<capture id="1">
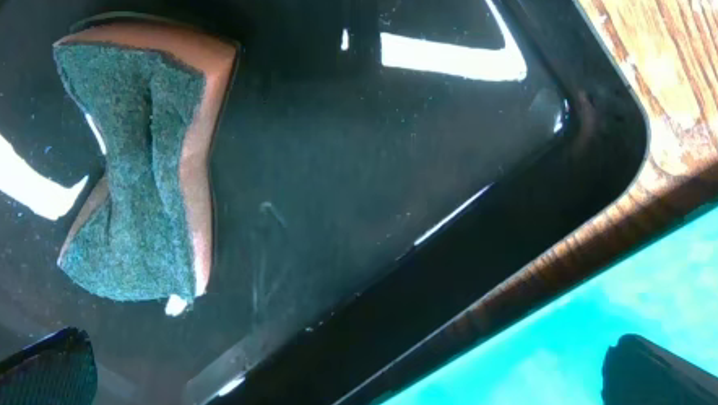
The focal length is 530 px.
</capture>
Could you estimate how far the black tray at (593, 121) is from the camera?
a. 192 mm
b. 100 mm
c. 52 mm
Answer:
a. 192 mm
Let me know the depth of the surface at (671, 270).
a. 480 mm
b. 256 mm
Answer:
b. 256 mm
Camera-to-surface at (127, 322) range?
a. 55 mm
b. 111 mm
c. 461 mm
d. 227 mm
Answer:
d. 227 mm
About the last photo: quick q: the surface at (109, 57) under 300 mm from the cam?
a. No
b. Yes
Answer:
b. Yes
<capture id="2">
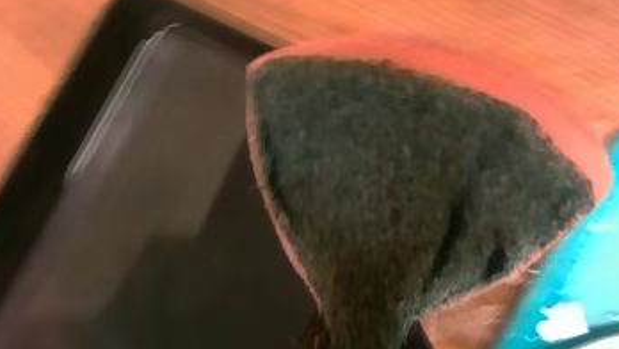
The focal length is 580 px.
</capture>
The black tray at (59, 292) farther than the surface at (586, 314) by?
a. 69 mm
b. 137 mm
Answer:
a. 69 mm
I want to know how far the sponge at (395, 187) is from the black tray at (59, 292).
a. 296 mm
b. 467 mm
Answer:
a. 296 mm
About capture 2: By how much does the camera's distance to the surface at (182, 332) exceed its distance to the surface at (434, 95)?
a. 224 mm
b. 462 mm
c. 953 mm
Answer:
a. 224 mm
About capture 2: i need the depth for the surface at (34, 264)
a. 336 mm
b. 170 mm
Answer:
a. 336 mm
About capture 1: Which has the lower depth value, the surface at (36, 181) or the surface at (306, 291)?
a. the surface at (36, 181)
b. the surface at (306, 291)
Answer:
a. the surface at (36, 181)
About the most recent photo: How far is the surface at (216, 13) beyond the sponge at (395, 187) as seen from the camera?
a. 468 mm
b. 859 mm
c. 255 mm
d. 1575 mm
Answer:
c. 255 mm
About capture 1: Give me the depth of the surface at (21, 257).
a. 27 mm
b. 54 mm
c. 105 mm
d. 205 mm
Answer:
d. 205 mm
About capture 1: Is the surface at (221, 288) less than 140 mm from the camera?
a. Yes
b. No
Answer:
b. No
